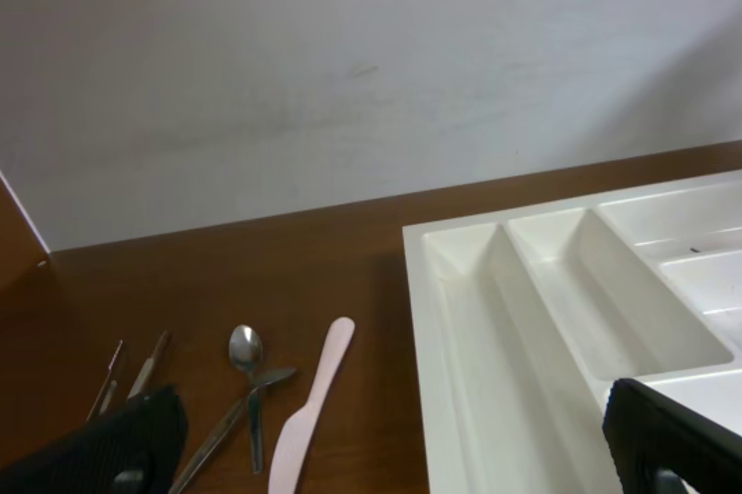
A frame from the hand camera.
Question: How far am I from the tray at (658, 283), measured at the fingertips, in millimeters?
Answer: 284

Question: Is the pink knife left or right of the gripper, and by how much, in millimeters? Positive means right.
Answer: -70

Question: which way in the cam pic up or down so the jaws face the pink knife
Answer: down

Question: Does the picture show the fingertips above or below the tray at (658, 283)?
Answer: below

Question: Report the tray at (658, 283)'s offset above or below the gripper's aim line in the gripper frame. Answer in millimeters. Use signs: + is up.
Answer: -87

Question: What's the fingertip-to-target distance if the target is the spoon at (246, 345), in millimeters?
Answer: 304

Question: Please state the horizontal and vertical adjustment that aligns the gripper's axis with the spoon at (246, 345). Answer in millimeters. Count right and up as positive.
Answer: -126, -162

